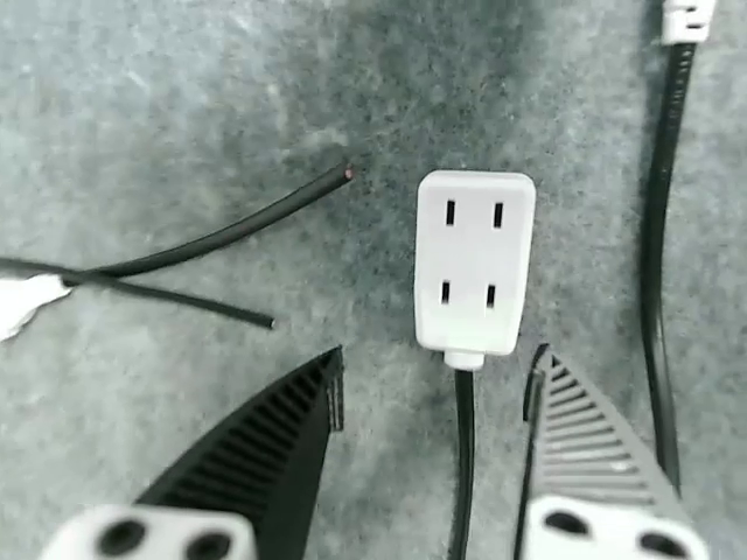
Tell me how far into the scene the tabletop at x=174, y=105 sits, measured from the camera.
Around 0.167 m.
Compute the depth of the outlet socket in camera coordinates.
Around 0.138 m.
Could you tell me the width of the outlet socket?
Around 0.030 m.
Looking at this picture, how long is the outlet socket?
Around 0.048 m.
